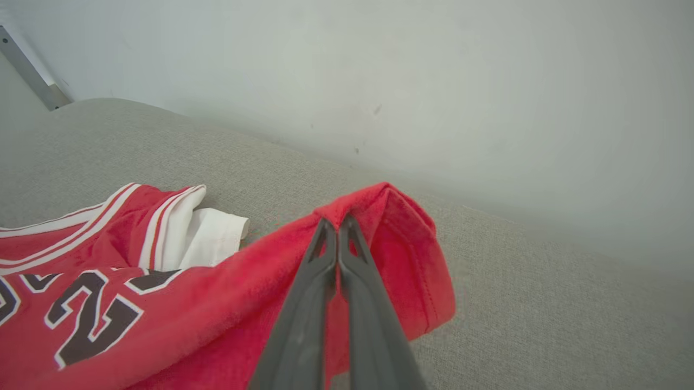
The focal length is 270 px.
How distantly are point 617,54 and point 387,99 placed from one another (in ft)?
0.812

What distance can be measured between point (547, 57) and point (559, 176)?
0.157 m

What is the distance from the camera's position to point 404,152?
0.430m

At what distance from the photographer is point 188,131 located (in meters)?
0.332

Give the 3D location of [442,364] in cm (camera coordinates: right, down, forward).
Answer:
(6.3, 11.0, 16.9)

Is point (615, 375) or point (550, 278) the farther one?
point (550, 278)

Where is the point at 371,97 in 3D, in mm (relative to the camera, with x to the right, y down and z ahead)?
(39, -142, 392)

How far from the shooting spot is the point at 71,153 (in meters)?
0.299

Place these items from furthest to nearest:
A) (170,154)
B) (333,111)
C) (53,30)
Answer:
(53,30) → (333,111) → (170,154)

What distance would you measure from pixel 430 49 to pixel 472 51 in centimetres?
4.8

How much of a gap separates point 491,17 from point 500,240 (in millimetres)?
228

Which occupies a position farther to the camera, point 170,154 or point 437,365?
point 170,154

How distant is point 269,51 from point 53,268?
0.376m

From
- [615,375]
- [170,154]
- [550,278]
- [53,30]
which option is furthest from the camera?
[53,30]

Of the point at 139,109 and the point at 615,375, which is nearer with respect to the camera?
the point at 615,375

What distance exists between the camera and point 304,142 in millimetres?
520

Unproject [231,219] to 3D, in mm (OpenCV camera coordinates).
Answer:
(-88, 20, 206)

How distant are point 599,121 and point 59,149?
624mm

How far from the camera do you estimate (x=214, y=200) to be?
0.825ft

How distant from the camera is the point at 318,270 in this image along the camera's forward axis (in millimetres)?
74

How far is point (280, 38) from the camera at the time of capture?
0.394 meters

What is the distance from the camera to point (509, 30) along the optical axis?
269mm

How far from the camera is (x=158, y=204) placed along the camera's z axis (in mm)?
213
